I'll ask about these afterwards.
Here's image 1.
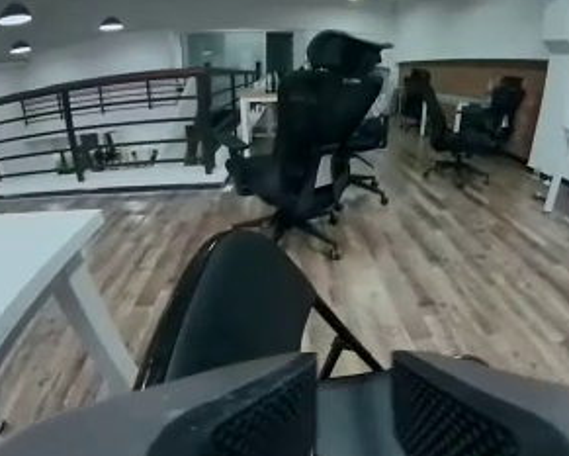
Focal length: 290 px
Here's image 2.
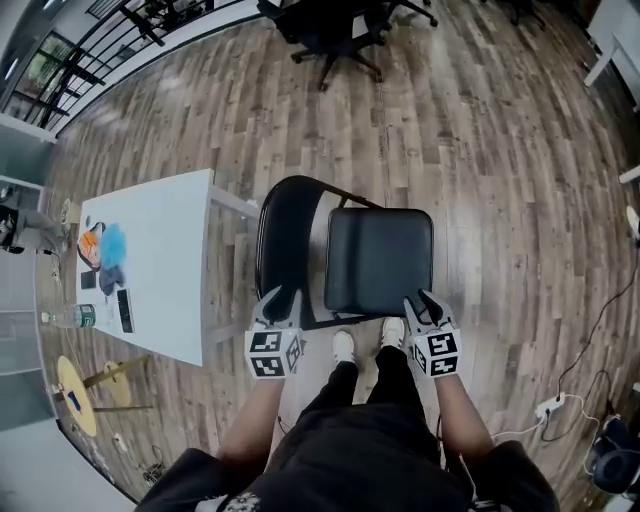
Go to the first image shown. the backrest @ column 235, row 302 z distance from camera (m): 0.3
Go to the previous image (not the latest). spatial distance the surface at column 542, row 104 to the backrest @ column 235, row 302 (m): 4.0
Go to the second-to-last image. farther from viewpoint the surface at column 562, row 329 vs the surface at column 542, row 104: surface at column 542, row 104
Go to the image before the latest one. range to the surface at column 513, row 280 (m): 1.3
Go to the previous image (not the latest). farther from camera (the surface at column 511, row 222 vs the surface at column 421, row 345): surface at column 511, row 222
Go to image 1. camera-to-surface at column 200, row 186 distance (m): 2.6
